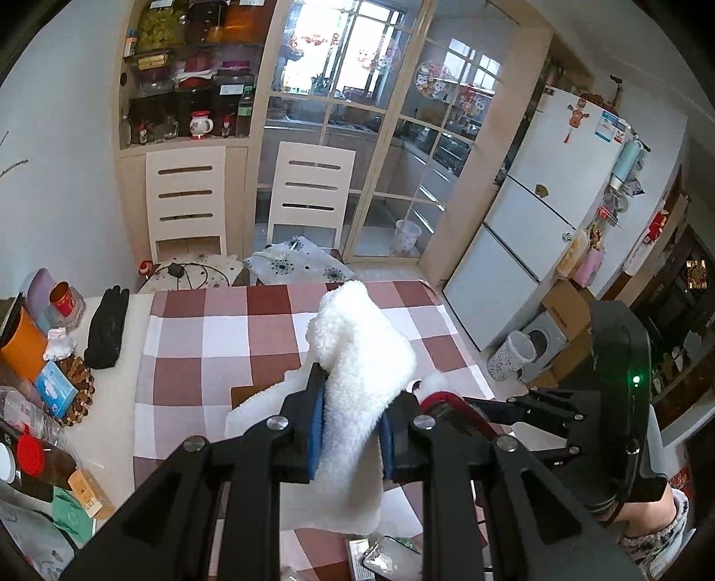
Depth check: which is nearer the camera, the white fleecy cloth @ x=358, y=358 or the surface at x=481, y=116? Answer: the white fleecy cloth @ x=358, y=358
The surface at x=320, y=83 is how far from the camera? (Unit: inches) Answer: about 44.8 in
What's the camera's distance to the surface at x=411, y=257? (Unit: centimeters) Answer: about 228.5 cm
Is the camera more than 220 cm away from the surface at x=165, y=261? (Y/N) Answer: N
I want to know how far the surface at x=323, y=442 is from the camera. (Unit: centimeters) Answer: about 9.5 cm
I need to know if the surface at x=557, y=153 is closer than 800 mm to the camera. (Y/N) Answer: N
